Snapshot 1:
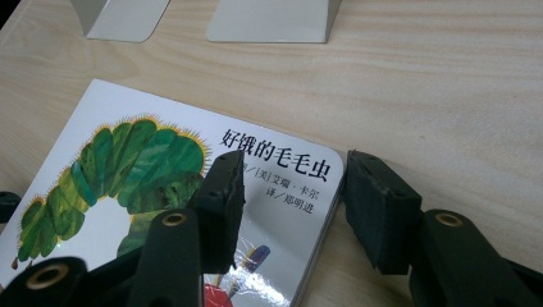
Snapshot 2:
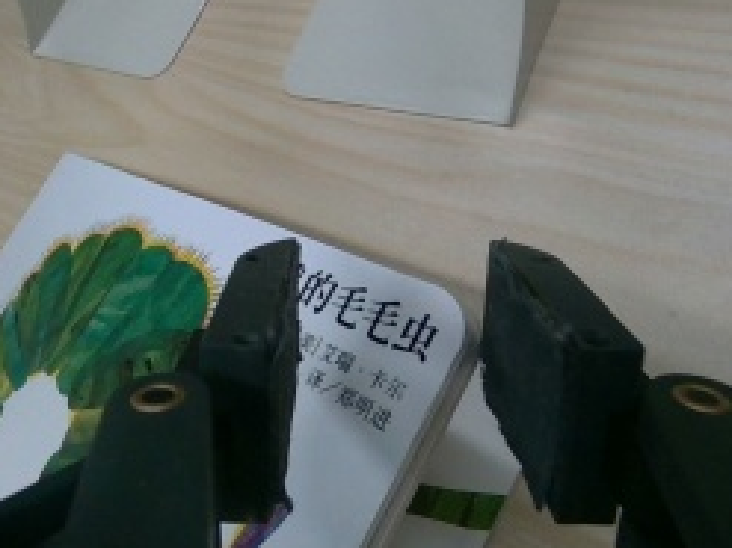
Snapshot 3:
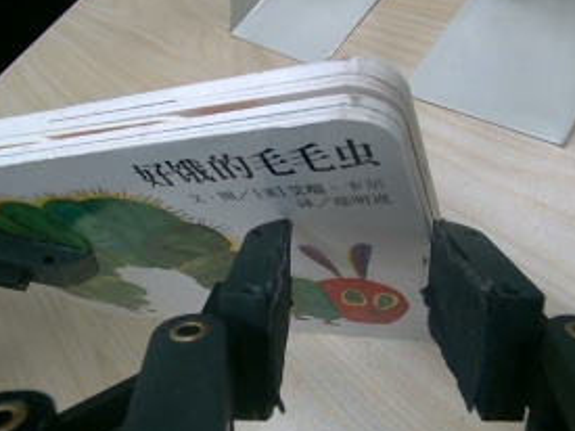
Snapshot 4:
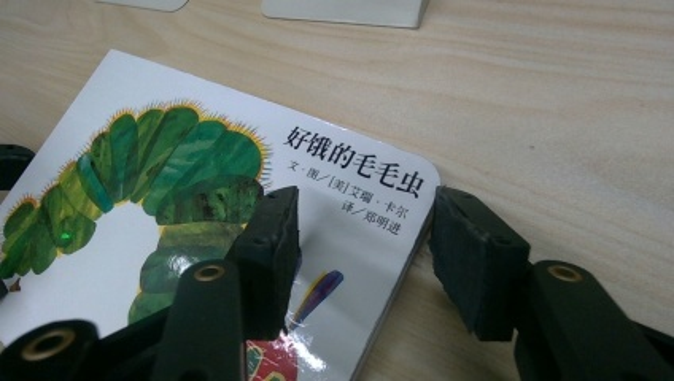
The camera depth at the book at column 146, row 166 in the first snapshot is 14.0 cm.
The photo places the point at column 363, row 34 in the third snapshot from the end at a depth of 21.5 cm.
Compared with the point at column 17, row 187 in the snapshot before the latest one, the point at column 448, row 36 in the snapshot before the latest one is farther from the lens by 12.2 cm.
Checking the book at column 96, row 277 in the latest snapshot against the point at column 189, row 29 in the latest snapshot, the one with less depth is the book at column 96, row 277 in the latest snapshot.
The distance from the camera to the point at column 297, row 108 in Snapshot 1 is 13.6 cm.
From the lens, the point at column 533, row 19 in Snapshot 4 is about 12.7 cm away.
